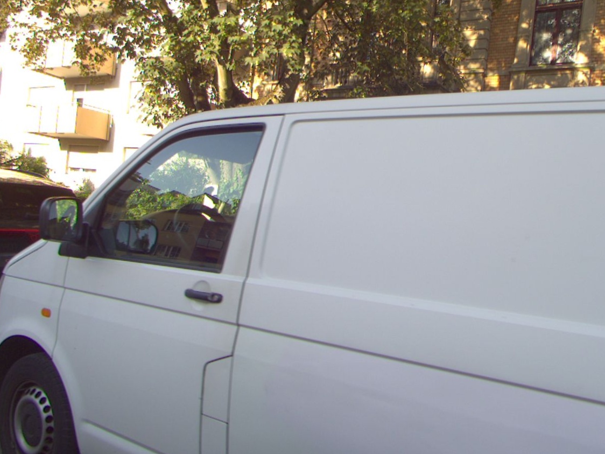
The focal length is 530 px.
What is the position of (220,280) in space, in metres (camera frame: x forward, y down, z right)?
(2.86, 0.27, -0.42)

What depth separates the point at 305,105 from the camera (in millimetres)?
2043

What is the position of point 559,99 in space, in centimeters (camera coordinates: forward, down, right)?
(139, -34, 70)

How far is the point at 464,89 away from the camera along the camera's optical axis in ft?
5.00

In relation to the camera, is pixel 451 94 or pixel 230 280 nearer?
pixel 451 94

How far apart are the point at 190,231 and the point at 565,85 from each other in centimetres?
180

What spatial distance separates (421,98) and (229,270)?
3.54 feet

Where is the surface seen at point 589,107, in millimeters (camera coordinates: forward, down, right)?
(1448, -329, 822)

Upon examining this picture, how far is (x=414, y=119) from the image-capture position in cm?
178

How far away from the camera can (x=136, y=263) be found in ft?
7.91

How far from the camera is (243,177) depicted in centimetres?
209

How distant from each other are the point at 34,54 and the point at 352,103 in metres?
12.0

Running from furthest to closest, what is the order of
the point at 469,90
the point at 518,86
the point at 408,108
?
1. the point at 408,108
2. the point at 469,90
3. the point at 518,86

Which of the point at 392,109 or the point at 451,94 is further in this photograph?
the point at 392,109

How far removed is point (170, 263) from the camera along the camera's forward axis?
267cm

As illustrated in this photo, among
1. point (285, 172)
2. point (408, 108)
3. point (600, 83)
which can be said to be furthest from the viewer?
point (285, 172)

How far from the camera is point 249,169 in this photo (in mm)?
2040

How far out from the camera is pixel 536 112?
146 cm

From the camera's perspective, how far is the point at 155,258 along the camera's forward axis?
2.61 meters

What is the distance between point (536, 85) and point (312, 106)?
3.34ft

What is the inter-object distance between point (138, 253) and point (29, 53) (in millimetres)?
11262

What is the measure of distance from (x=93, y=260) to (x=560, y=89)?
207 cm

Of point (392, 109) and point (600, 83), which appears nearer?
point (600, 83)
